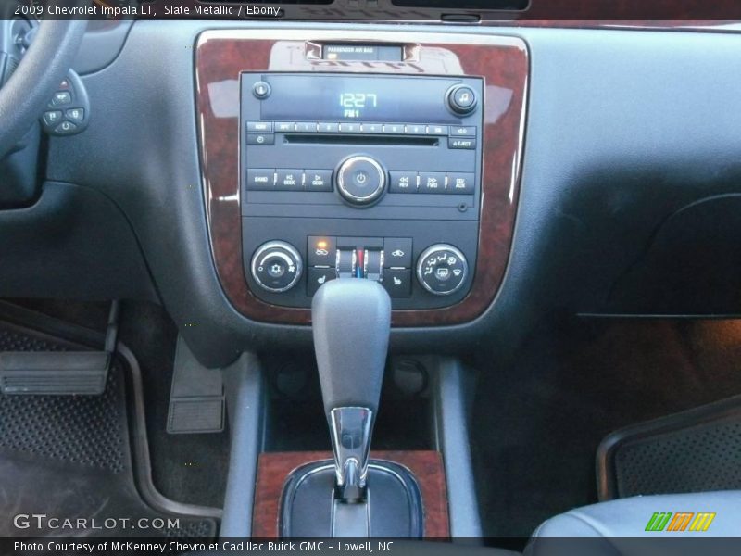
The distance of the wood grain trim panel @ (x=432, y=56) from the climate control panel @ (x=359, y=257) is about 173 mm.
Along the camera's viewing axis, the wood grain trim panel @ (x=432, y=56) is 1017 mm out.
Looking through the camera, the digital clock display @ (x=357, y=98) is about 1010 mm away.
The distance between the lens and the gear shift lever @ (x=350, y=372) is 889 mm.
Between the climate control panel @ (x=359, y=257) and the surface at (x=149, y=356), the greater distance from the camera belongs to the surface at (x=149, y=356).
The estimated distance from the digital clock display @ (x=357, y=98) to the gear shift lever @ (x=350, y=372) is 243 mm.
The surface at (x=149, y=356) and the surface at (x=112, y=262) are 268 mm apart.
